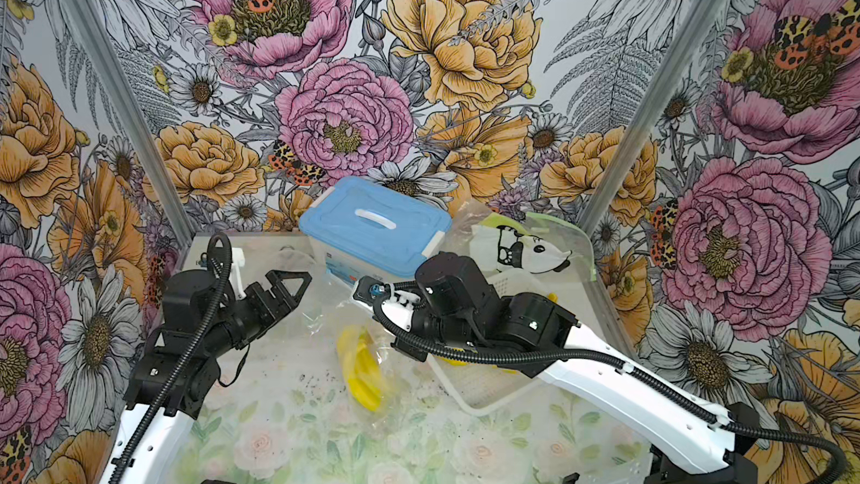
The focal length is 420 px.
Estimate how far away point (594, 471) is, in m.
0.827
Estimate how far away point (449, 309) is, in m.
0.484
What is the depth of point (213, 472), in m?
0.821
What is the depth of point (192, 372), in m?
0.479
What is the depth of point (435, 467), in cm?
82.6
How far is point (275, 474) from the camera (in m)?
0.818
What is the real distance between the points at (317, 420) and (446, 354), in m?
0.580
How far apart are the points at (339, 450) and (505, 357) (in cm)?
52.5
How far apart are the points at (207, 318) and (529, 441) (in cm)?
71.6
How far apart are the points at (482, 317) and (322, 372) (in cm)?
56.7
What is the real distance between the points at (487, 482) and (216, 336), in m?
0.603
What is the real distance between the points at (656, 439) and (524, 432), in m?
0.470
